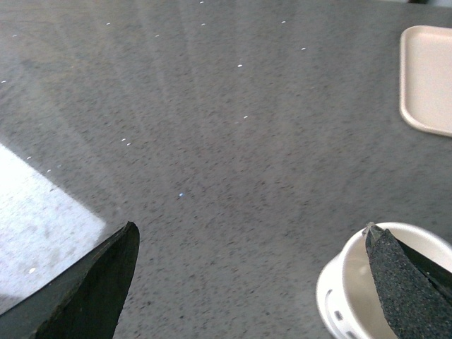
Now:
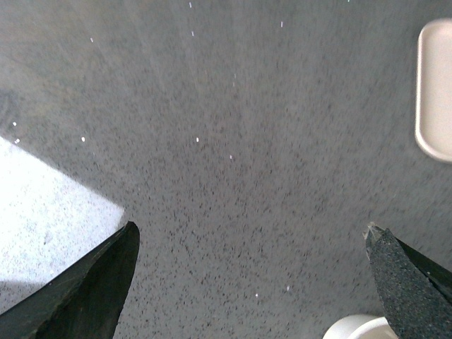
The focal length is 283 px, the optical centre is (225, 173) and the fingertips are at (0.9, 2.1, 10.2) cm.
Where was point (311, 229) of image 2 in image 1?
[309, 183]
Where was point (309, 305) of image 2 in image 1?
[308, 246]
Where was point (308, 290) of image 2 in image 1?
[307, 234]
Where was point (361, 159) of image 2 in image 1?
[354, 128]
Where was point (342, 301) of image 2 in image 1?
[339, 244]
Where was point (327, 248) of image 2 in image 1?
[324, 199]
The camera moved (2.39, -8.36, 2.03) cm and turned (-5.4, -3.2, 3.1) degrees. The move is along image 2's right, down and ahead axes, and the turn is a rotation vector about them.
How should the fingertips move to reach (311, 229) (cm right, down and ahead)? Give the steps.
Match in image 1: (309, 183)
Lens distortion: small
Corrected for the turn = (309, 183) rotated by (5.4, 3.2, -3.1) degrees = (326, 151)
Shift in y = 151 - 229 = -78 px
Pixels from centre = 151 - 173 = -22 px
Depth = (focal length * move down - pixels from centre * move ahead) / shift = (283 * (-8.36) - (-22) * 2.03) / (-78) = (-2365.88 - (-44.66)) / (-78) = -2321.22 / (-78) = 29.8 cm
Right of the camera = (x - centre x) * depth / focal length = (311 - 225) * 29.8 / 283 = 9.1 cm
Down from the camera = (y - centre y) * depth / focal length = (229 - 173) * 29.8 / 283 = 5.9 cm
Offset = (right, down, depth) - fingertips = (9.1, 5.9, 29.8) - (0.9, 2.1, 10.2) = (8.2, 3.8, 19.6) cm
Is that point where the fingertips would close? no
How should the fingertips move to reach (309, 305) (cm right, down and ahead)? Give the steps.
Match in image 1: (308, 246)
Lens distortion: small
Corrected for the turn = (308, 246) rotated by (5.4, 3.2, -3.1) degrees = (327, 214)
Shift in y = 214 - 305 = -91 px
Pixels from centre = 214 - 173 = 41 px
Depth = (focal length * move down - pixels from centre * move ahead) / shift = (283 * (-8.36) - 41 * 2.03) / (-91) = (-2365.88 - 83.23) / (-91) = -2449.11 / (-91) = 26.9 cm
Right of the camera ≈ 8.1 cm
Down from the camera ≈ 12.7 cm
Offset = (right, down, depth) - fingertips = (8.1, 12.7, 26.9) - (0.9, 2.1, 10.2) = (7.2, 10.6, 16.7) cm
Is that point where the fingertips would close? no
